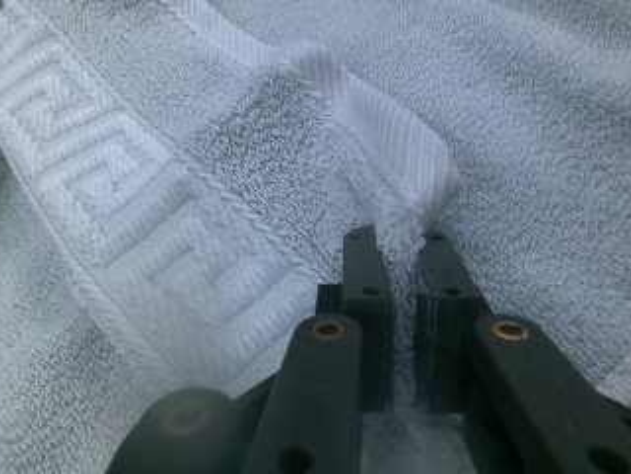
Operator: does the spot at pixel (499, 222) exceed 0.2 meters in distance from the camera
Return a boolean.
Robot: False
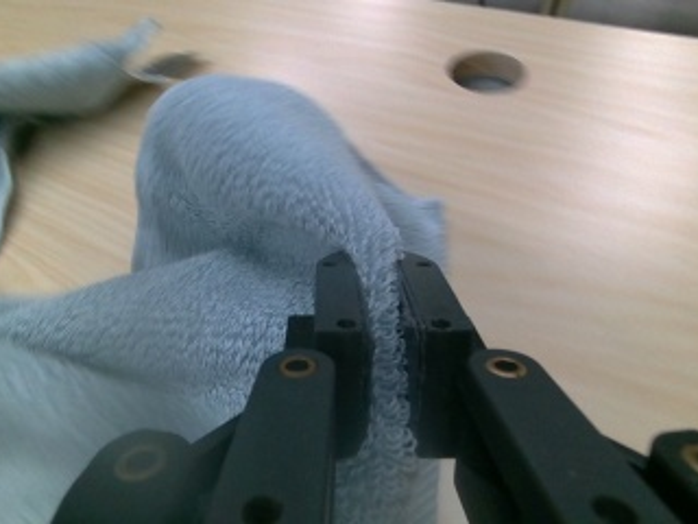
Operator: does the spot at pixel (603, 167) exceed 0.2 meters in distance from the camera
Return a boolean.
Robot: True
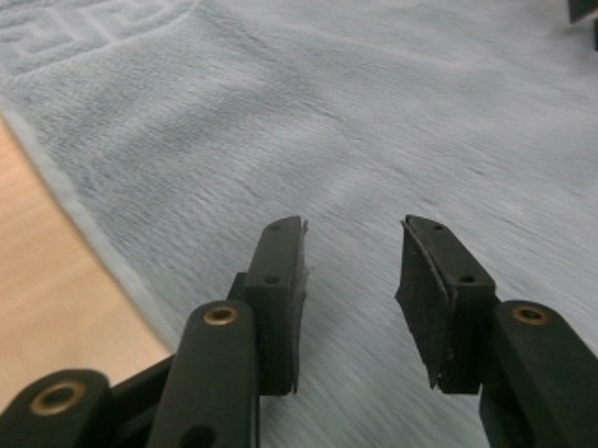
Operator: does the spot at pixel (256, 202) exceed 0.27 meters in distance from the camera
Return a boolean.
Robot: False
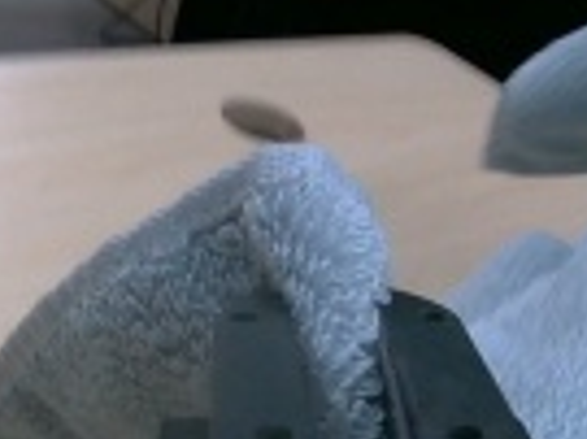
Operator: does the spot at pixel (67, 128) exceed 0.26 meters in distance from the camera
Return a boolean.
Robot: True
